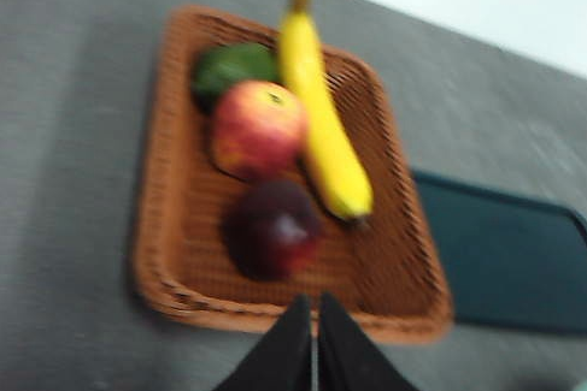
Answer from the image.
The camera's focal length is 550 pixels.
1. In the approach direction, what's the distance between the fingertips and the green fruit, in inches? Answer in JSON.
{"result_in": 12.5}
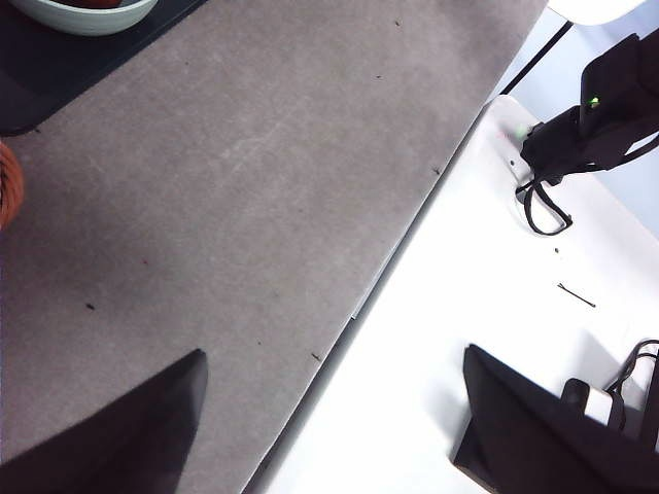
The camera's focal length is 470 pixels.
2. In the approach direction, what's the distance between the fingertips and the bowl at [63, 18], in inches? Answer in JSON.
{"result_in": 8.6}
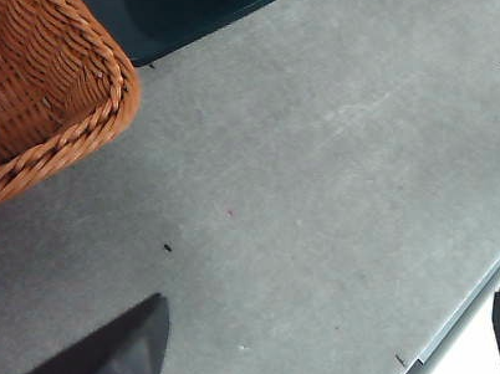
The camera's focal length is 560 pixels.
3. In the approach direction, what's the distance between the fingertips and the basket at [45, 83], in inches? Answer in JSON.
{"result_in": 8.4}
